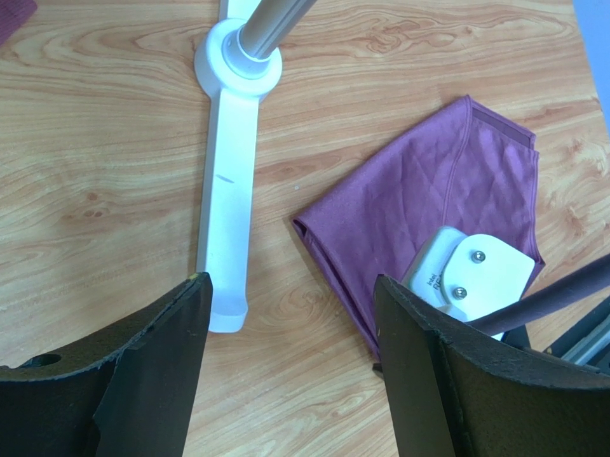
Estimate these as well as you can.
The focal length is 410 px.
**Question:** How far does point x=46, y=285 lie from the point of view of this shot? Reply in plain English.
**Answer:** 23.0 centimetres from the camera.

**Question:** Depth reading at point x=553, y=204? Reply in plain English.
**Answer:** Somewhere near 51.2 centimetres.

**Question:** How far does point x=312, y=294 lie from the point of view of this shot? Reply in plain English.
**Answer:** Roughly 32.1 centimetres.

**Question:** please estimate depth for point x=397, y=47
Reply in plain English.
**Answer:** That's 40.3 centimetres.

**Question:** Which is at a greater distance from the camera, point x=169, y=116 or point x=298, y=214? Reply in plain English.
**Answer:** Point x=298, y=214 is further away.

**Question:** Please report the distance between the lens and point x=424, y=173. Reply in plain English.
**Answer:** Somewhere near 39.7 centimetres.

